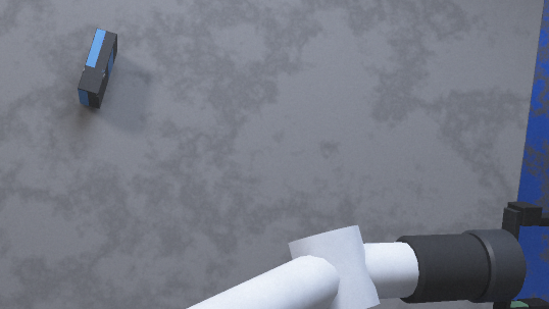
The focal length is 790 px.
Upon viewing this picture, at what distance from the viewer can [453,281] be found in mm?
701

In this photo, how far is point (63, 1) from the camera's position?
1086 mm

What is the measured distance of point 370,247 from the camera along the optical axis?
693 mm

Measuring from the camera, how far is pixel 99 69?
3.288 ft

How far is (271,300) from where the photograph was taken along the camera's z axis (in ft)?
1.974

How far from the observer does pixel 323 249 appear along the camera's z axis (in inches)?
26.04

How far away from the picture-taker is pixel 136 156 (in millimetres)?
1062

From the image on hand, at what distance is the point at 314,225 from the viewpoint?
109.0cm

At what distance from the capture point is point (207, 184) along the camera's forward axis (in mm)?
1073
